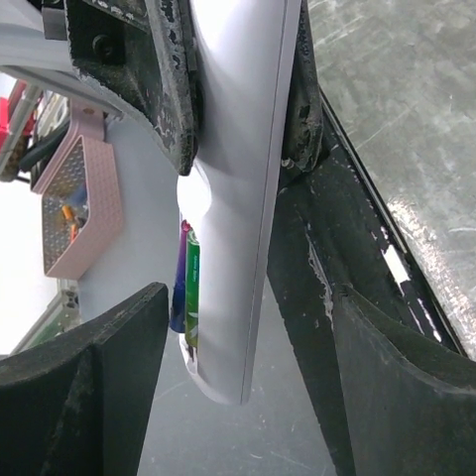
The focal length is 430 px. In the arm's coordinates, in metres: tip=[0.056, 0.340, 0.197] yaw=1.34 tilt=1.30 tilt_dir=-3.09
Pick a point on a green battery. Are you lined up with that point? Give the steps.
Green battery: at (190, 287)
Going straight down, the gripper lands at: (248, 290)
Gap right in the image ≈ -0.001 m
Gap up in the image ≈ -0.002 m
Image right, in the arm's axes = (cos(yaw), sin(yaw)) = (cos(1.34), sin(1.34)) = (0.229, 0.973)
Image up, in the arm's axes = (-sin(yaw), cos(yaw)) = (-0.973, 0.229)
Move = gap right × image right + gap up × image up = -0.001 × (0.229, 0.973) + (-0.002) × (-0.973, 0.229) = (0.002, -0.001) m
Target = tip + move = (0.056, 0.340) + (0.002, -0.001) = (0.058, 0.339) m
Length of the move = √(0.002² + (-0.001)²) = 0.002 m
Lined up (within 0.02 m)? 0.002 < 0.02, so yes
